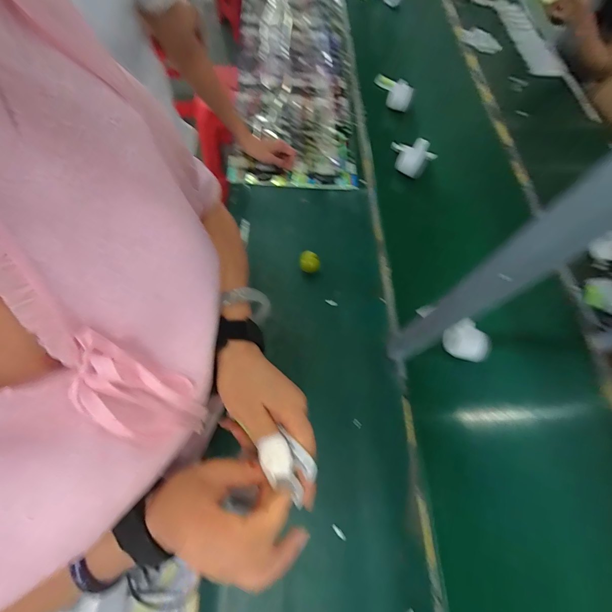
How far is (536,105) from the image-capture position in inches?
33.99

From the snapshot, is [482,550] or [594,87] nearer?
[482,550]

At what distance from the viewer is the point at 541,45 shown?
3.859ft

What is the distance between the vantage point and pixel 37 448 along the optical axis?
166 mm

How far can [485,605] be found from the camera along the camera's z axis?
1.733ft

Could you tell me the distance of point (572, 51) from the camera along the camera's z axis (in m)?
1.15

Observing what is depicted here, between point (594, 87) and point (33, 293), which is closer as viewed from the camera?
point (33, 293)

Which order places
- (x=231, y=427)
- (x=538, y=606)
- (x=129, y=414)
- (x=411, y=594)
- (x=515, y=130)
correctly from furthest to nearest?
(x=515, y=130) > (x=538, y=606) > (x=411, y=594) > (x=231, y=427) > (x=129, y=414)

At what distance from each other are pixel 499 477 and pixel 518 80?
1.22 m

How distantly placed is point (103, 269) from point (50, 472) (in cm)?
12.2

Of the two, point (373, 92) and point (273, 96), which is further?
point (373, 92)

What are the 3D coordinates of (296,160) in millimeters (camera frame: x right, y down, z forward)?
(-24, -372, 751)

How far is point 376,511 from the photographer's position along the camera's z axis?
0.47 metres

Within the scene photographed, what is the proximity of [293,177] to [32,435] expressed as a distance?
709 mm

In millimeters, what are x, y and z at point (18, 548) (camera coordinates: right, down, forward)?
(-155, 131, 158)

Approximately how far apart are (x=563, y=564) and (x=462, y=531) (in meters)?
0.16

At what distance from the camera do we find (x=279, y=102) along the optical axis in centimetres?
84.6

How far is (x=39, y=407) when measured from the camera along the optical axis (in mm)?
166

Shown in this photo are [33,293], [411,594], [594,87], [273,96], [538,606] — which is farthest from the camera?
[594,87]

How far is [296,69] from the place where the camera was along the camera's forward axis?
939 mm

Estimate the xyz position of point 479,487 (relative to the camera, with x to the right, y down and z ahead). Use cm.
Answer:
(36.0, 37.6, 60.9)

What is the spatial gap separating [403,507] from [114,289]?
1.688ft

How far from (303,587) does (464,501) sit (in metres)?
0.38
